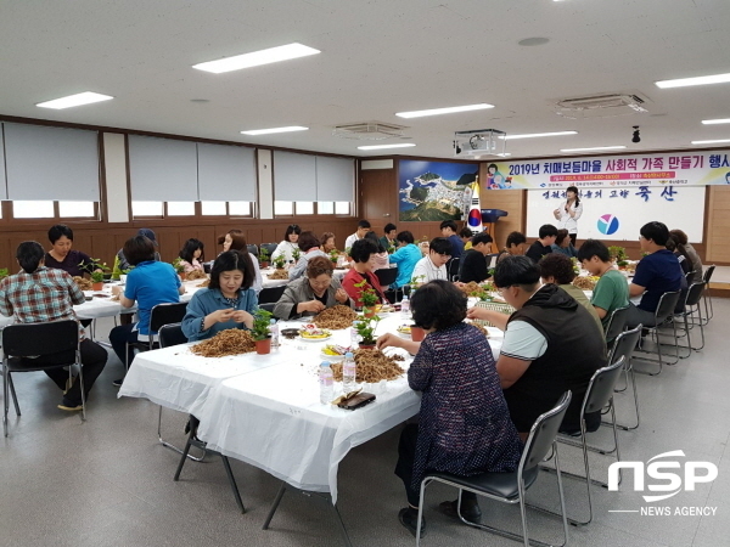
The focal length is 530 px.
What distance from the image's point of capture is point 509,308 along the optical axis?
3.74 meters

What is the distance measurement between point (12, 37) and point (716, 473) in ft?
17.9

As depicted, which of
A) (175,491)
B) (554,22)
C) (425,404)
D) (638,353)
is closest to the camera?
(425,404)

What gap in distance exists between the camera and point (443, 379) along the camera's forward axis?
2.15 m

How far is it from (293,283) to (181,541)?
6.05ft

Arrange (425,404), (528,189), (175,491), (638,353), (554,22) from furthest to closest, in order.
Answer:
1. (528,189)
2. (638,353)
3. (554,22)
4. (175,491)
5. (425,404)

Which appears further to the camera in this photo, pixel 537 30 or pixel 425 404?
pixel 537 30

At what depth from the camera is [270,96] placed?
232 inches

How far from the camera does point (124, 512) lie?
8.97 feet

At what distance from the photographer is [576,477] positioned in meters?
3.09

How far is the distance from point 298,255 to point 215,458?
4095 mm

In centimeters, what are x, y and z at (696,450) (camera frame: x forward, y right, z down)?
(349, 217, 116)

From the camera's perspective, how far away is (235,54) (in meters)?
4.27

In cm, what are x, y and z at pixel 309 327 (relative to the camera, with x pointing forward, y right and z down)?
(344, -36, 35)

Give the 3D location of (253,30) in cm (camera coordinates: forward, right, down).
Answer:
(372, -78, -169)

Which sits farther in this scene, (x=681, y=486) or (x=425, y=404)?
(x=681, y=486)

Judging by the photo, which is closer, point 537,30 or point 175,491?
point 175,491

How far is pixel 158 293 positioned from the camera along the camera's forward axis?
168 inches

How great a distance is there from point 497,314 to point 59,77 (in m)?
4.55

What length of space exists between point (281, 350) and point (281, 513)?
84cm

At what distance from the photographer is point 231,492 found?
292cm

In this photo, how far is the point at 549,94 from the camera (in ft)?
19.1

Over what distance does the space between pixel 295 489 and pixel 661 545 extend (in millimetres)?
1727
